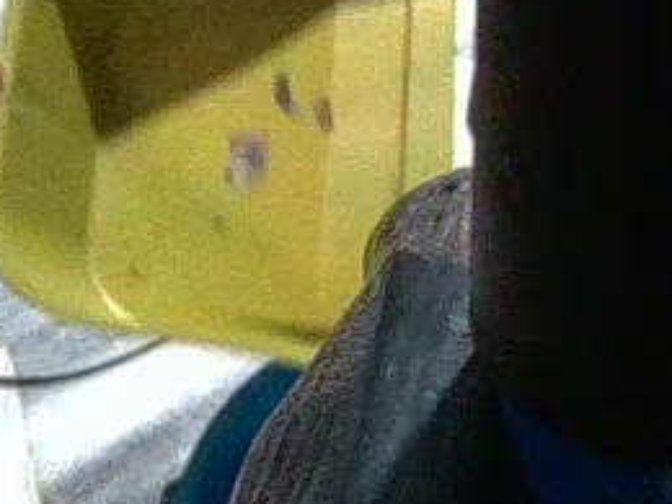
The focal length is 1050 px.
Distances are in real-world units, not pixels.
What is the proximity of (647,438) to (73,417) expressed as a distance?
3.238ft

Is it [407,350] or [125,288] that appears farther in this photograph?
[125,288]

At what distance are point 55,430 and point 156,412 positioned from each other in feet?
0.280

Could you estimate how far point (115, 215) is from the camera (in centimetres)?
67.4

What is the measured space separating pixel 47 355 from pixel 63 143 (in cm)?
45.9

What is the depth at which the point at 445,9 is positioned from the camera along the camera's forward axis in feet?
2.118

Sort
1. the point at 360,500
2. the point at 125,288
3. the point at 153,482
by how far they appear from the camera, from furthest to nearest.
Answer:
the point at 153,482 → the point at 125,288 → the point at 360,500

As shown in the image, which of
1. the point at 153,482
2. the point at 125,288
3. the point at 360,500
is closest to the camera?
the point at 360,500

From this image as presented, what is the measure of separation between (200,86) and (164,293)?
129 mm

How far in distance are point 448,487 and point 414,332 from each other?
0.038ft

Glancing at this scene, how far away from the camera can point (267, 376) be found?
0.714 meters

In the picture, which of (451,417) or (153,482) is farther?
(153,482)

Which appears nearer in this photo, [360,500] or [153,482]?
[360,500]

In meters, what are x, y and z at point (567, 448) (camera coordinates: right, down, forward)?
(0.013, 0.011, 0.061)

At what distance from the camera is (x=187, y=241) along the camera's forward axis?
0.678 meters

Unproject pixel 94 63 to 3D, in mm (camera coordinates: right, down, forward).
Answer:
(-140, -113, 643)

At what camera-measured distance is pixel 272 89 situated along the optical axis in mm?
668

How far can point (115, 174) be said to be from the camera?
0.672m

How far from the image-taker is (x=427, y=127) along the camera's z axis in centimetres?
64.9

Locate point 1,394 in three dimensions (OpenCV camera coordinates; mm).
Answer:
(-294, 124, 1021)

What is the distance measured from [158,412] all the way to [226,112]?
1.355 ft

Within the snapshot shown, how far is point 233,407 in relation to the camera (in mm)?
704

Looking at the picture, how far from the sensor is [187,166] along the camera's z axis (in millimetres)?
678
